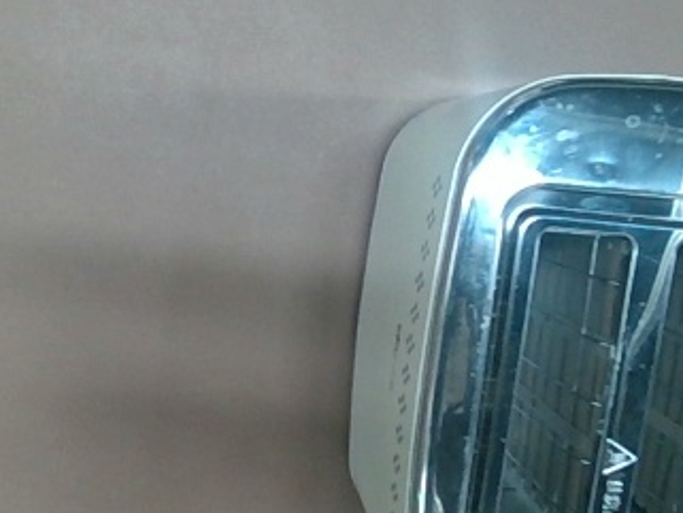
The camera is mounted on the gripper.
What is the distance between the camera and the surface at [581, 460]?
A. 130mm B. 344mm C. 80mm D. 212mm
B. 344mm
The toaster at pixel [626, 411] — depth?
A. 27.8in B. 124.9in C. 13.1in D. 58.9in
C. 13.1in
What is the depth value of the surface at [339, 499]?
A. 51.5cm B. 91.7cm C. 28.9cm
A. 51.5cm
